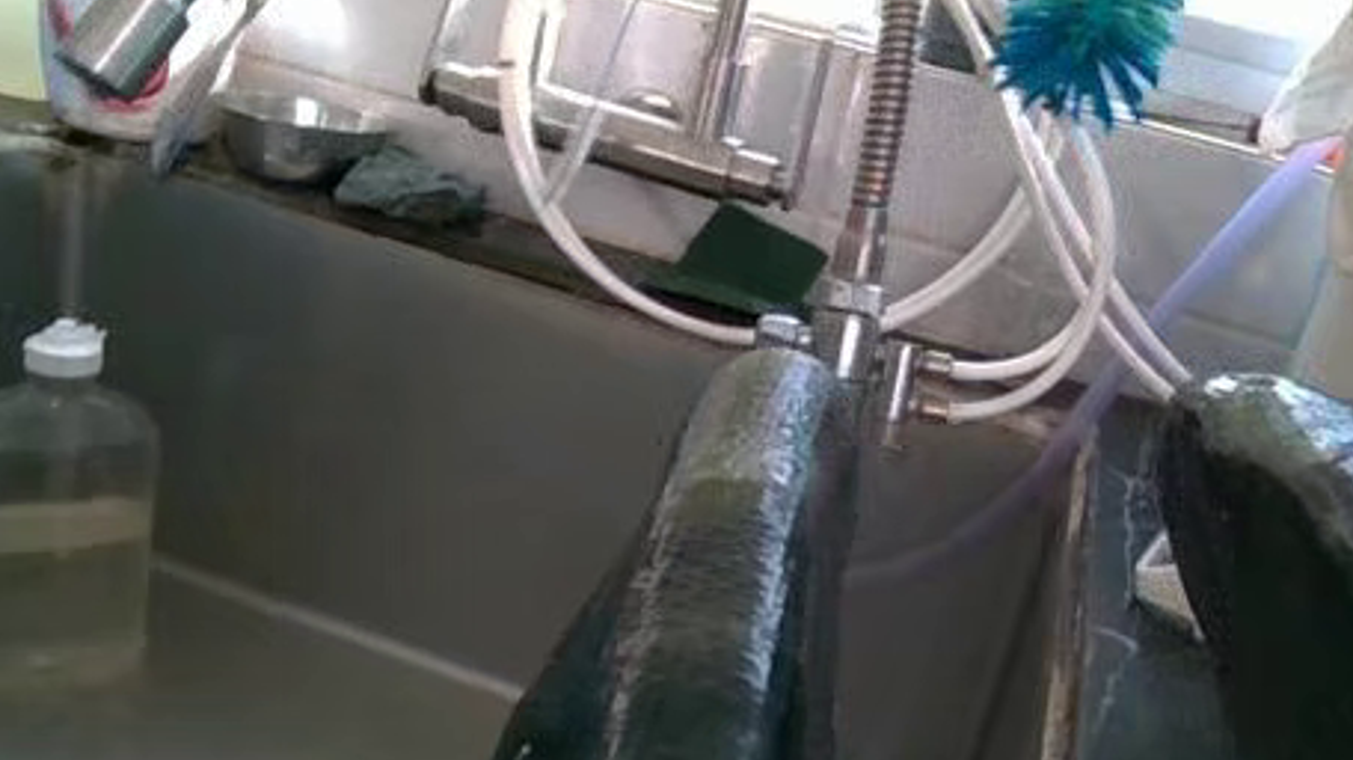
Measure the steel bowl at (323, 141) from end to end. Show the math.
True size ≈ 7.6 cm
Edge pixels: (224, 133), (381, 146)
Apparent size = √((381 − 224)² + (146 − 133)²) = 158 px
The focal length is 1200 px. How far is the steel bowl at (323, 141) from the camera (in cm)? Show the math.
Distance from the camera = focal length × true size / apparent size = 1200 × 7.6 / 158 = 57.7 cm
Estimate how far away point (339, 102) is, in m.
0.61
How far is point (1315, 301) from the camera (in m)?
0.42
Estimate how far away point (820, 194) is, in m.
0.56
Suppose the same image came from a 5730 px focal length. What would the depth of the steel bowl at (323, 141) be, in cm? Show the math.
Distance from the camera = focal length × true size / apparent size = 5730 × 7.6 / 158 = 275.6 cm
